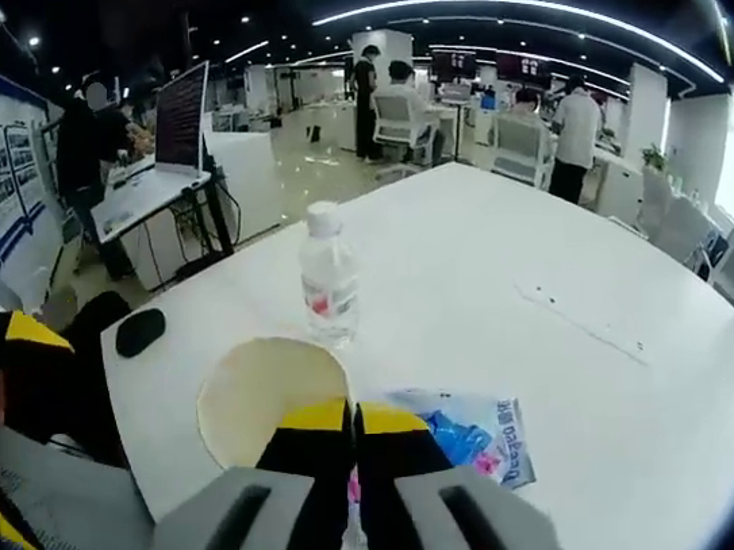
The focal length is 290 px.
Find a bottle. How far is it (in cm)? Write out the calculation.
Position in the image: (327, 261)
Opposite edges: (302, 274), (357, 274)
Size in the image = 357 - 302 = 55 px
Actual size: about 5.6 cm
Depth = focal length * actual size / size in the image = 290 * 5.6 / 55 = 29.5 cm
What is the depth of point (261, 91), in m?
4.865
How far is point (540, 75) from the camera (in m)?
1.845
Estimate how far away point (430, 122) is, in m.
2.730
